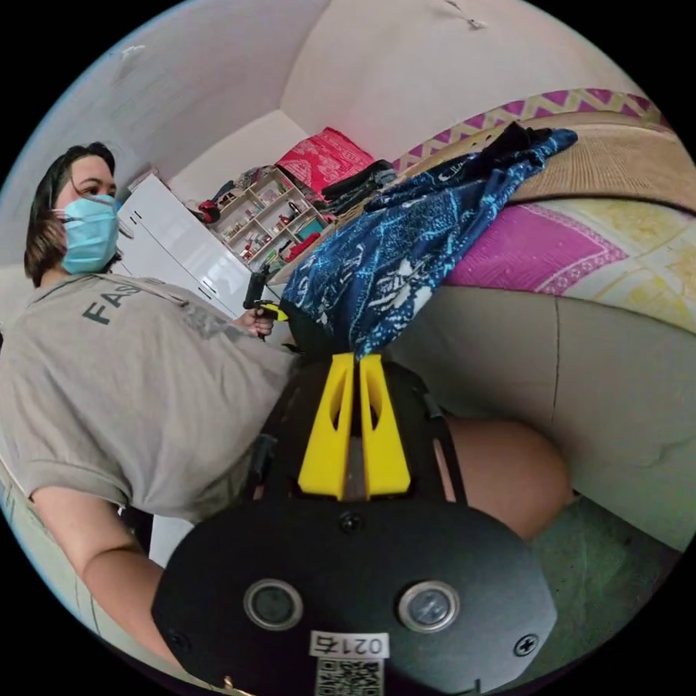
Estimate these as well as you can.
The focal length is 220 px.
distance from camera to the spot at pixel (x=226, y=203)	2.51 m
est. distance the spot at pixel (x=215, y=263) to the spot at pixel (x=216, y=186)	1.54 m
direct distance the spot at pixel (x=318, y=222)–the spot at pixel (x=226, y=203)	1.42 m
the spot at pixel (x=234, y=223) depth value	2.73 m
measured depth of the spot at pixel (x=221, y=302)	2.46 m
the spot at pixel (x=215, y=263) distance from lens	2.30 m
